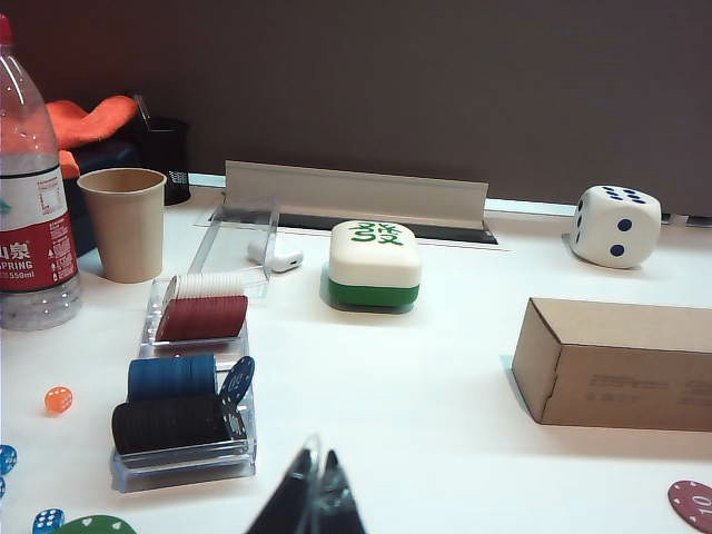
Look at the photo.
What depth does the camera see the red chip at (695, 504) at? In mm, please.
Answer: 303
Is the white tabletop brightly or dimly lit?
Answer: Brightly lit
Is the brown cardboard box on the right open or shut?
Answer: Shut
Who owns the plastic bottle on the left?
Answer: The photo can't tell us
